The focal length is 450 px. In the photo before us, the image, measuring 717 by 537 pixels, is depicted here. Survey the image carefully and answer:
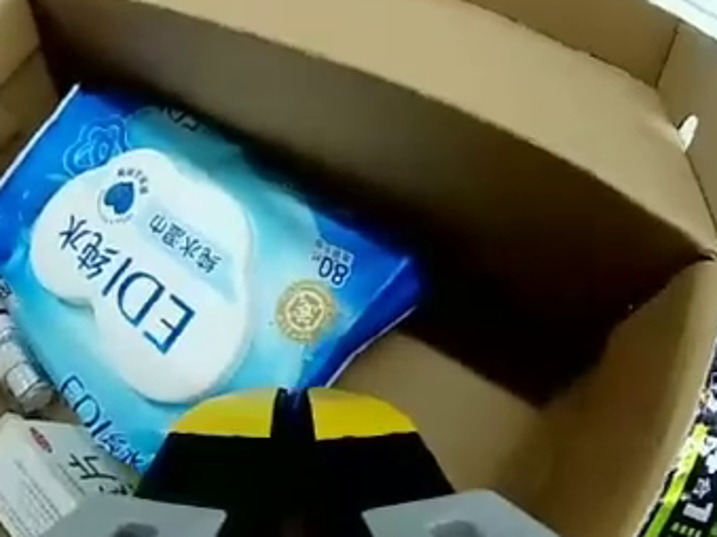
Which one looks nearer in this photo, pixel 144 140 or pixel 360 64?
pixel 360 64

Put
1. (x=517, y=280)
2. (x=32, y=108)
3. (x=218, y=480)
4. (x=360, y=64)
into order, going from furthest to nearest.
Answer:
(x=32, y=108) > (x=517, y=280) > (x=360, y=64) > (x=218, y=480)

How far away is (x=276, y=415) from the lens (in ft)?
0.319

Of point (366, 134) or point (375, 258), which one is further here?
point (375, 258)

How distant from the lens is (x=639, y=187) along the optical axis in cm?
8.0

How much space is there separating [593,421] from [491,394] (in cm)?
5.6

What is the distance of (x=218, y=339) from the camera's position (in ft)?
0.421

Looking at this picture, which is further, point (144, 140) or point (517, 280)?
point (144, 140)

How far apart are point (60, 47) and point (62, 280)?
0.422 feet

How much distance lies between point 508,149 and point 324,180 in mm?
66

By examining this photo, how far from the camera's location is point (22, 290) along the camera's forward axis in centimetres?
14.2

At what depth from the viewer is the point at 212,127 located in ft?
0.492

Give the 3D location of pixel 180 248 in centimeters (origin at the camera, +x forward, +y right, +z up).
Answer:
(13.9, -5.9, 0.6)

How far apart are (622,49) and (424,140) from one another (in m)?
0.156

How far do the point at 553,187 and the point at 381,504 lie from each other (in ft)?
0.227

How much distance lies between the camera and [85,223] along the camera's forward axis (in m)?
0.147

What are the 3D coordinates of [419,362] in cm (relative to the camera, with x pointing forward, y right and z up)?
(15.3, 2.2, -3.3)

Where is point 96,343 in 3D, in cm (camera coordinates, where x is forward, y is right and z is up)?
(13.2, -8.8, -2.9)

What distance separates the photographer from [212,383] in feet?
0.421

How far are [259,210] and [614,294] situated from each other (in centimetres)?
10.9

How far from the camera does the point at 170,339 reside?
130 millimetres

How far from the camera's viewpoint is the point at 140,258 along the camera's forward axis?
14.0 cm

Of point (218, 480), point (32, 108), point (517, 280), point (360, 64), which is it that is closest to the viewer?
point (218, 480)
